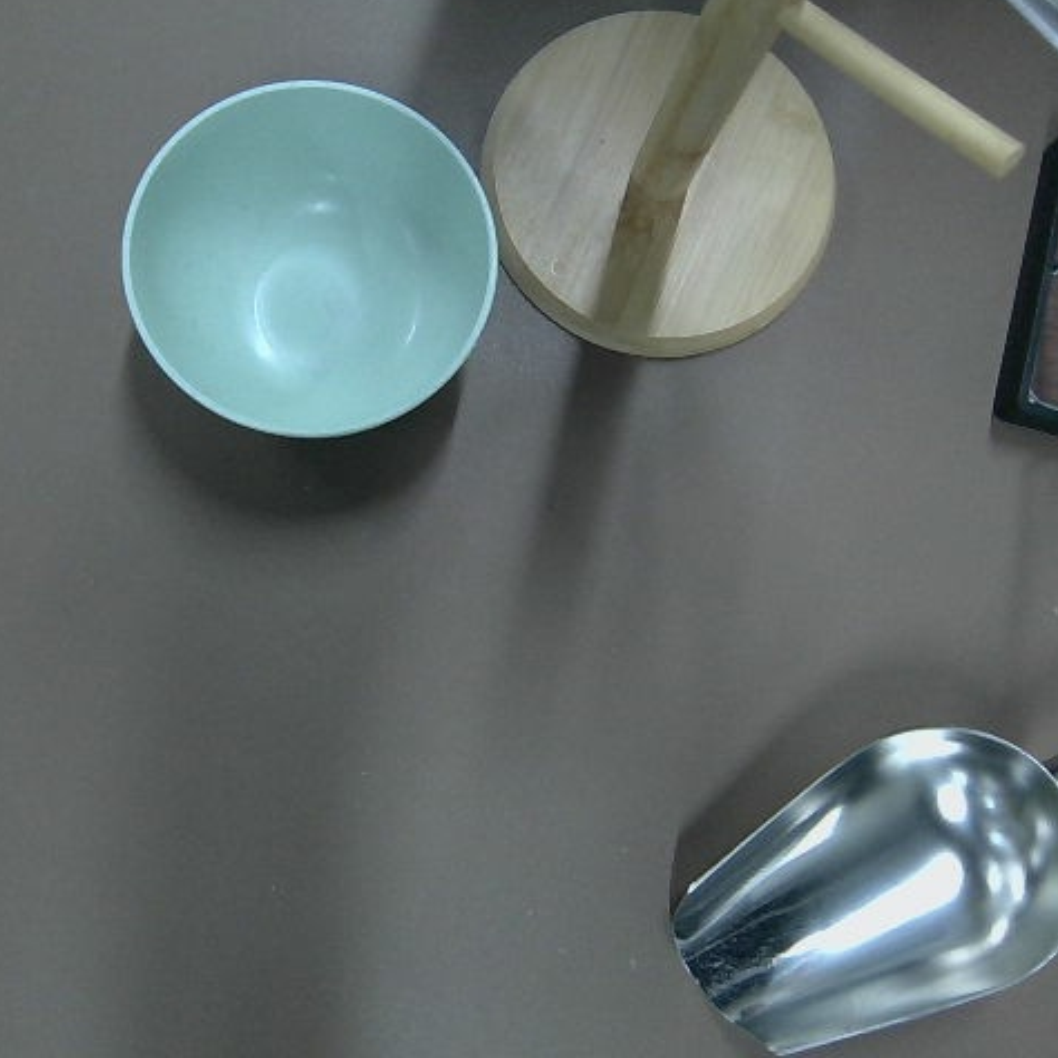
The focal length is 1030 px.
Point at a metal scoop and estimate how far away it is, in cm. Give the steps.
Location: (920, 880)
Endpoints: (890, 736), (979, 993)
Apparent span = √((979 - 890)² + (993 - 736)²) = 272 px
True span ≈ 9.7 cm
Distance from the camera = focal length × true span / apparent span = 1030 × 9.7 / 272 = 36.7 cm
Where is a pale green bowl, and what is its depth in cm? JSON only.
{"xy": [309, 233], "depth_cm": 41.7}
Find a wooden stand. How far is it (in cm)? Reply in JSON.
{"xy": [657, 164], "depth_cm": 39.9}
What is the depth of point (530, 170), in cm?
42.7
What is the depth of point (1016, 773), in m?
0.373
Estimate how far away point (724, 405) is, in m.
0.429
